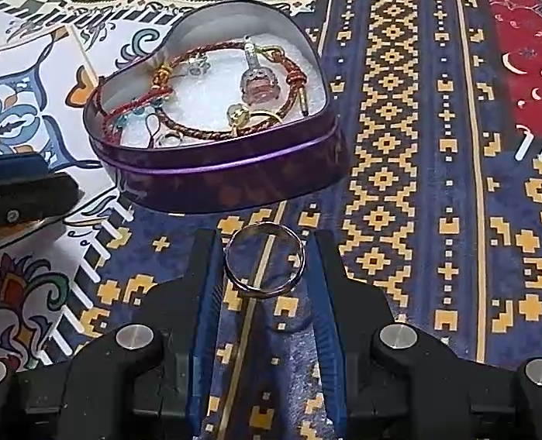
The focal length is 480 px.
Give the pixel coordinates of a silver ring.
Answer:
(266,259)

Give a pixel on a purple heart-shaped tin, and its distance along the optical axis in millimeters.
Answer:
[226, 171], 166 millimeters

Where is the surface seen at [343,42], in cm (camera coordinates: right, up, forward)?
(3.6, 8.6, 22.3)

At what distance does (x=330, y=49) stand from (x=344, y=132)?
0.056 metres

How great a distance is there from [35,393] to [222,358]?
8.2cm

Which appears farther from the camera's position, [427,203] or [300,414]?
[427,203]

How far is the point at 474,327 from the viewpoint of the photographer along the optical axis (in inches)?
5.36

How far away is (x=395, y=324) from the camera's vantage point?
3.42 inches

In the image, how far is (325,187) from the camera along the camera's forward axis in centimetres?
18.0

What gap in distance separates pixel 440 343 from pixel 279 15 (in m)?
0.163

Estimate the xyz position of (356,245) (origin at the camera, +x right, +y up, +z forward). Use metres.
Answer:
(0.029, -0.009, 0.162)

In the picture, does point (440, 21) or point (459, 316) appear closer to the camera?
point (459, 316)

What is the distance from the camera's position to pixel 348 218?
170mm

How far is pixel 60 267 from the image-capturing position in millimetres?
177

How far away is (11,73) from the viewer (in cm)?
24.5

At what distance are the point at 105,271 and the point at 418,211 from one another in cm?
11.6

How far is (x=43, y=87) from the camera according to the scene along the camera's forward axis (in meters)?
0.241

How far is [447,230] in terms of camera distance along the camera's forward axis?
158 mm
